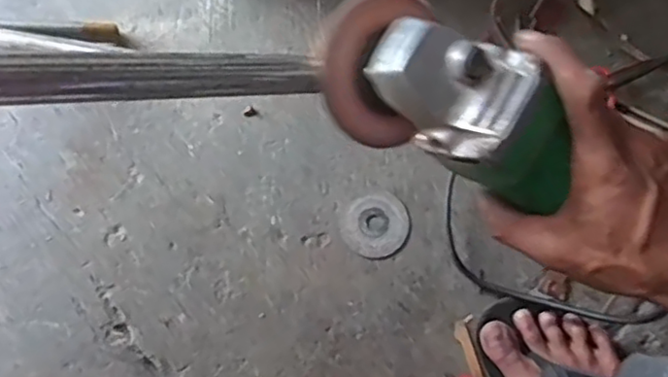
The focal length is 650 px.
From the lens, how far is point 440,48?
1.083 feet

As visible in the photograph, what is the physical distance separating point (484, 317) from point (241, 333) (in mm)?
244

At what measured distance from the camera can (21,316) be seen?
0.64 meters

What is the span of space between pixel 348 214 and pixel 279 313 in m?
0.12

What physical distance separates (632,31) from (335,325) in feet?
1.52

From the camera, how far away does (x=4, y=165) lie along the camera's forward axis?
67.1 centimetres

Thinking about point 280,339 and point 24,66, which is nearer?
point 24,66

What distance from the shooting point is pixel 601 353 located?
2.055 feet

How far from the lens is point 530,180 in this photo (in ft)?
1.13

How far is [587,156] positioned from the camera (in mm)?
338

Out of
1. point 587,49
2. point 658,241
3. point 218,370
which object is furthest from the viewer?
point 587,49

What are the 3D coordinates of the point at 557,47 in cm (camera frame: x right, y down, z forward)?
(11.4, -7.2, 33.1)

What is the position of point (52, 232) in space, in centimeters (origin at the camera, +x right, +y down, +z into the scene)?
(-28.5, 4.5, 65.9)

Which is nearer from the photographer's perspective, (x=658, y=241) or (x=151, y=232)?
(x=658, y=241)

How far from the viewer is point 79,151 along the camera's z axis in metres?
0.68

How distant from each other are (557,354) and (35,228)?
533 mm

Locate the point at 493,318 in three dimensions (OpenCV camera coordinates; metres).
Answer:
(0.158, 0.129, 0.644)

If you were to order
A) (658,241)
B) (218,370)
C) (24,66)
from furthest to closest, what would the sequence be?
(218,370) → (658,241) → (24,66)

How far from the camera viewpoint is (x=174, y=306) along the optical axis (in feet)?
2.14

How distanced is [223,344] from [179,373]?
51mm

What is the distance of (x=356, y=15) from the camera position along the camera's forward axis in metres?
0.36

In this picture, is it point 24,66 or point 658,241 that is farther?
point 658,241

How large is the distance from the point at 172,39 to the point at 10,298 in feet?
1.03
